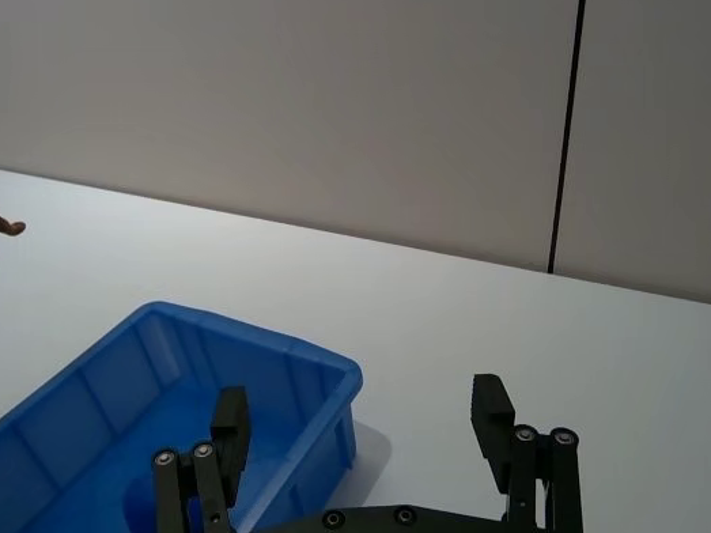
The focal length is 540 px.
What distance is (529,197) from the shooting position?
45.4cm

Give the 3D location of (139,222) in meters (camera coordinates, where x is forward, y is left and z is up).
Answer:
(0.633, 0.259, 0.053)

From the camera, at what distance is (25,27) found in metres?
0.630

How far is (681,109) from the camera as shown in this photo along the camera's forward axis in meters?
0.365

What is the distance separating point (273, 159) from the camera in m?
0.565

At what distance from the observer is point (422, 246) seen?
536 mm

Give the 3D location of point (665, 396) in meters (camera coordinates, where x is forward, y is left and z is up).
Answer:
(0.356, -0.205, -0.086)

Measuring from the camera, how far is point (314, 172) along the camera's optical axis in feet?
1.800

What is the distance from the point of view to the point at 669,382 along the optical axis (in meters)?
0.365

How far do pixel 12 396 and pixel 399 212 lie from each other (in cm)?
37.1

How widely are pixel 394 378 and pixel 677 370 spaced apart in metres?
0.196

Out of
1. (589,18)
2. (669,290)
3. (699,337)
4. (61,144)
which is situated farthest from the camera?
(61,144)

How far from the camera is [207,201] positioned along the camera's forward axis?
647 mm

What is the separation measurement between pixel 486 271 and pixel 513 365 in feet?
0.384

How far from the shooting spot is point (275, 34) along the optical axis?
0.483 meters

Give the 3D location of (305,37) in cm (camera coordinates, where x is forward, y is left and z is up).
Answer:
(47.1, 4.5, 20.4)

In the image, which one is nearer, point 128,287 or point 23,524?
point 23,524

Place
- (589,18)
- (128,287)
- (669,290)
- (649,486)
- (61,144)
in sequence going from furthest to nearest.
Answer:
1. (61,144)
2. (128,287)
3. (669,290)
4. (589,18)
5. (649,486)

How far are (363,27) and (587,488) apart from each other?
1.227ft

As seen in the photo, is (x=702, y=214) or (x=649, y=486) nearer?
(x=649, y=486)

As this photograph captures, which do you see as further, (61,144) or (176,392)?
(61,144)

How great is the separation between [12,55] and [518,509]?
2.603 ft

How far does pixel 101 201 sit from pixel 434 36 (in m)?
0.487
